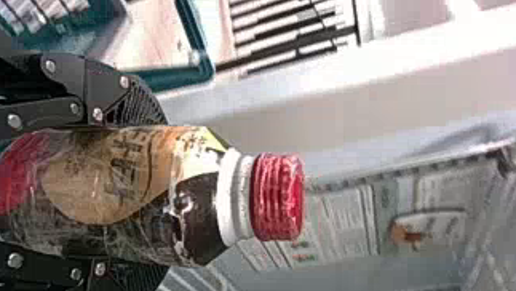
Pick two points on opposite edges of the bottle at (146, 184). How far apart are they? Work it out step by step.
True size ≈ 5.0 cm
Edges: (146, 127), (146, 261)
Size in pixels = 261 - 127 = 134 px
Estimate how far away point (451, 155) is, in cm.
25.8
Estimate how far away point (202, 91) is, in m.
0.252
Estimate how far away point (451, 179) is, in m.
0.285
